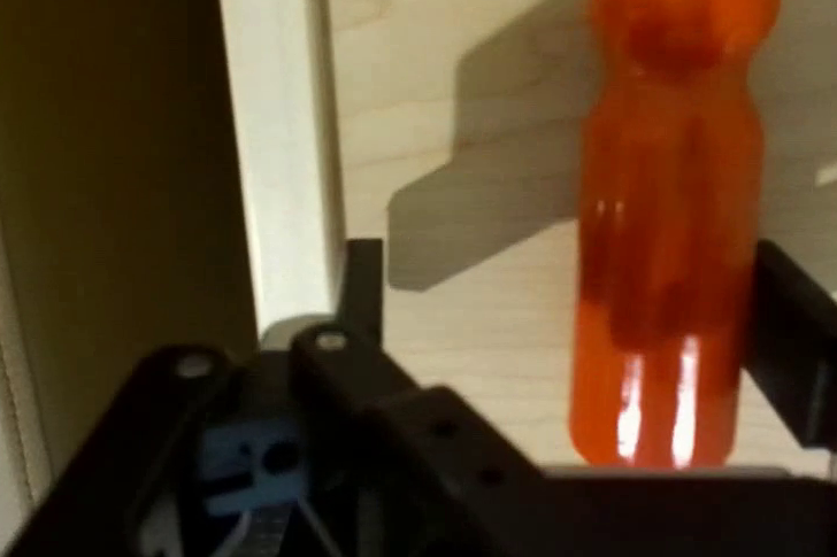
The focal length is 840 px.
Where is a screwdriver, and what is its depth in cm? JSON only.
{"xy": [673, 149], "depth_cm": 13.4}
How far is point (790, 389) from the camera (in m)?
0.141
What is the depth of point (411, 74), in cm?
15.6
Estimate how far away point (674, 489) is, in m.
0.094
